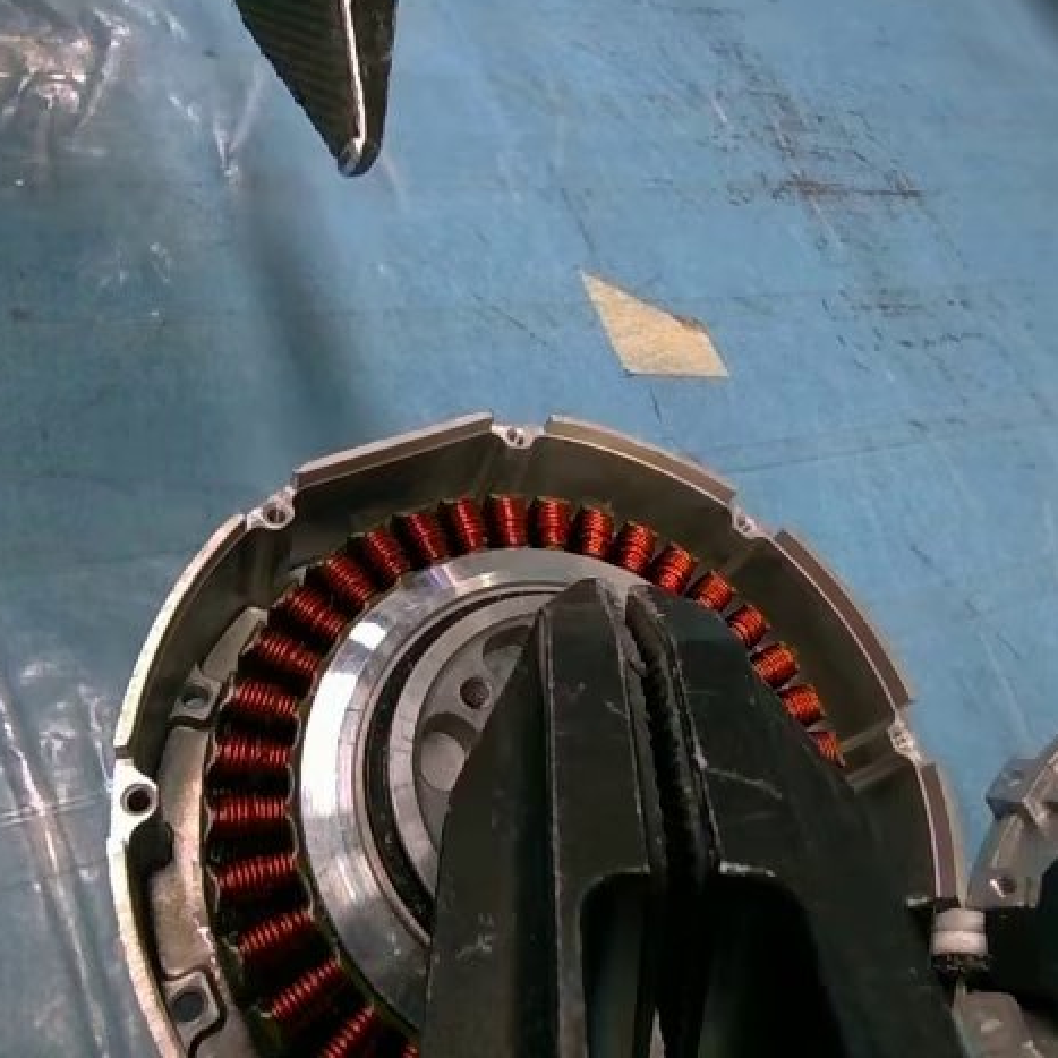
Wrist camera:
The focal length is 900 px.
Q: Measure longest side of the pale scrap located at x=653, y=329.
[A] 17 millimetres [B] 29 millimetres [C] 49 millimetres
A: B
Q: Which of the housing located at x=458, y=451 and the pale scrap located at x=653, y=329 is the camera farther from?
[A] the housing [B] the pale scrap
A: B
Q: distance from the pale scrap located at x=653, y=329 to the housing located at x=458, y=451?
[A] 32 millimetres [B] 20 millimetres [C] 77 millimetres [D] 49 millimetres
A: C
